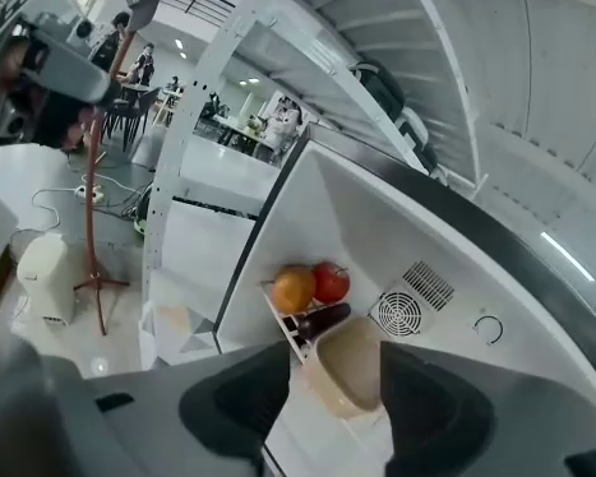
[INFO] container (x, y): column 349, row 367
[INFO] pixel of the red fruit: column 331, row 282
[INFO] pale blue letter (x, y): No pale blue letter in view.
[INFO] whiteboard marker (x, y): No whiteboard marker in view.
[INFO] the point at column 447, row 139 to the point at column 400, row 276 straight line: 132.8 cm.
